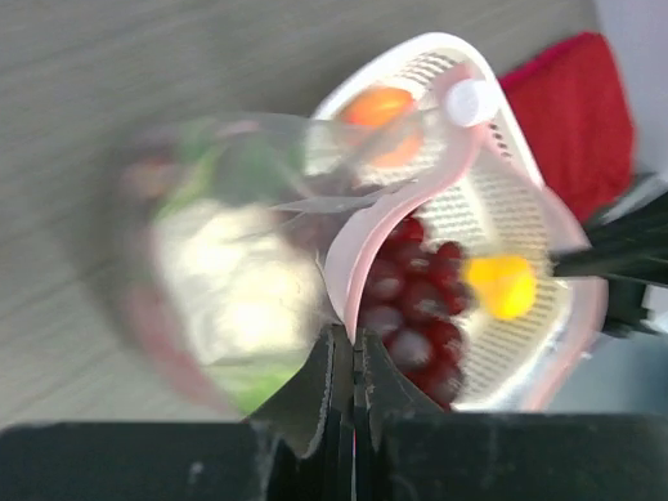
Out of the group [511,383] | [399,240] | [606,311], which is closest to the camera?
[399,240]

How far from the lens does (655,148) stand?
2.576 ft

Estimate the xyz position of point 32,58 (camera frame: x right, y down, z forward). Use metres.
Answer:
(-0.226, -0.144, 0.396)

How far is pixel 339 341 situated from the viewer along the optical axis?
0.13 meters

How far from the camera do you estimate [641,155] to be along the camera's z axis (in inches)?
31.86

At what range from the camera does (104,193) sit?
16.55 inches

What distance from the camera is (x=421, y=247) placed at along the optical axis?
0.25 m

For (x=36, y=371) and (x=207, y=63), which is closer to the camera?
(x=36, y=371)

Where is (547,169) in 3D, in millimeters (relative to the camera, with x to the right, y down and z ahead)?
(273, -103, 633)

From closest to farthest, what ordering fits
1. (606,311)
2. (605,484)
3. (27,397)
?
1. (605,484)
2. (27,397)
3. (606,311)

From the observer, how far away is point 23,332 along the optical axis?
396 mm

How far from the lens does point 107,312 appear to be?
0.42 m

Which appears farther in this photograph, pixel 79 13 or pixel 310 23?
pixel 310 23

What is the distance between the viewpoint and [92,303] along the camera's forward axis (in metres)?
0.42

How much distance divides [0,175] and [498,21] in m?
0.56

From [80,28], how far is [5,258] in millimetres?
186

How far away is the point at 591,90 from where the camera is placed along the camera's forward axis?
64.8 cm

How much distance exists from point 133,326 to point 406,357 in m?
0.28

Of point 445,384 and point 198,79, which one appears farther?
point 198,79

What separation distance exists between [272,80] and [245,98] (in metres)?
0.03

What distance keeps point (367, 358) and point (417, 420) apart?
0.259 feet

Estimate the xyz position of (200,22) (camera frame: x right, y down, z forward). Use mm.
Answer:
(-116, -198, 453)

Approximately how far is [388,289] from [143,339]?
0.28 metres
